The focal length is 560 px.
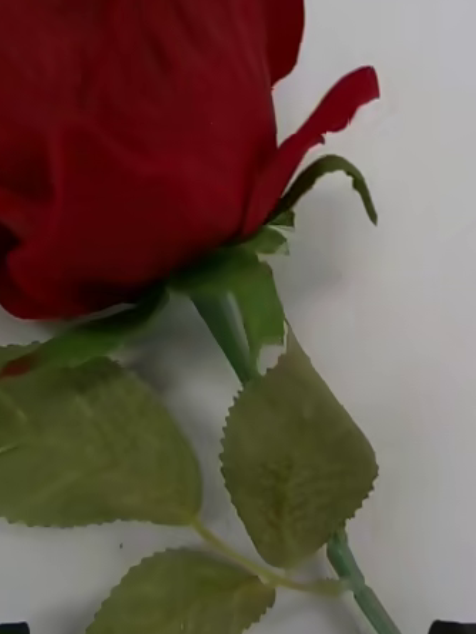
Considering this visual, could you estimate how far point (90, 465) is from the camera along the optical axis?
11.5 centimetres

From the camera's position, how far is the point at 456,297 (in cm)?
16.9

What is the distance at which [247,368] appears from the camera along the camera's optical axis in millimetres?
103

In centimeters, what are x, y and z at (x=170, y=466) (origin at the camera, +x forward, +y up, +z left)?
(11.6, -3.2, 1.4)

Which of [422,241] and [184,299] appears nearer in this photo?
[184,299]

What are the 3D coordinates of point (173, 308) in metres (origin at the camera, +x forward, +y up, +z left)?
(0.139, 0.002, 0.016)

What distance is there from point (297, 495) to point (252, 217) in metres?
0.06

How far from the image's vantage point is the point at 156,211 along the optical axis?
8.8 cm

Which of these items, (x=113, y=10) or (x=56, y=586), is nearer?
(x=113, y=10)

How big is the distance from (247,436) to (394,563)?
0.07 meters

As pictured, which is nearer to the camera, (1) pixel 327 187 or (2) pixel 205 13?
(2) pixel 205 13

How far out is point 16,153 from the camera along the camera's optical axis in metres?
0.09

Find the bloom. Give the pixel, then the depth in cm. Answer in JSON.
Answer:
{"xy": [109, 90], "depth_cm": 8.3}

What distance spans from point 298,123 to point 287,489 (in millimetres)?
102

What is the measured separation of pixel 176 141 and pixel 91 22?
2.0 centimetres

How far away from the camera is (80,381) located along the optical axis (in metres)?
0.11

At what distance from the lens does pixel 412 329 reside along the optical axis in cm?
16.2

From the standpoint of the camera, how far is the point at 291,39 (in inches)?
4.38
